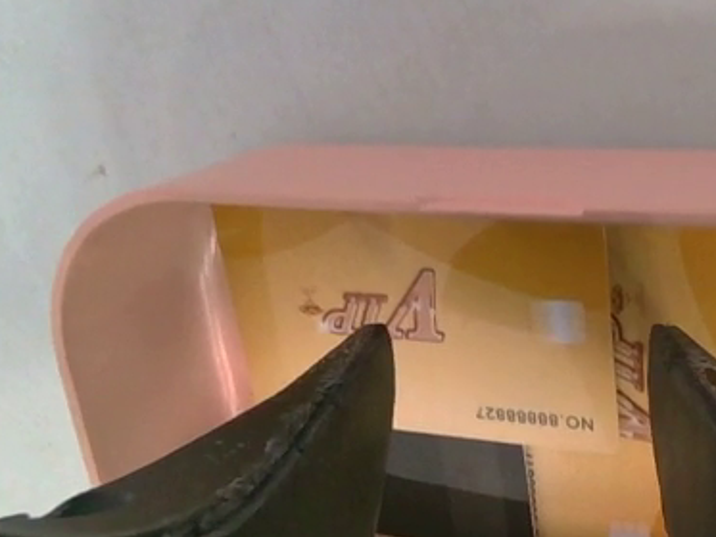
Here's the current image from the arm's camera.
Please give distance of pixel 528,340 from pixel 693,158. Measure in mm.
46 millimeters
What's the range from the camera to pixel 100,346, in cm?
17.6 centimeters
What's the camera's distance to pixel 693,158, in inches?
5.3 inches
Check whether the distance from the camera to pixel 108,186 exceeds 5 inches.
Yes
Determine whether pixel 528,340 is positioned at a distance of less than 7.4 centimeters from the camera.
No
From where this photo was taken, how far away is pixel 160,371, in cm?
18.7 centimeters
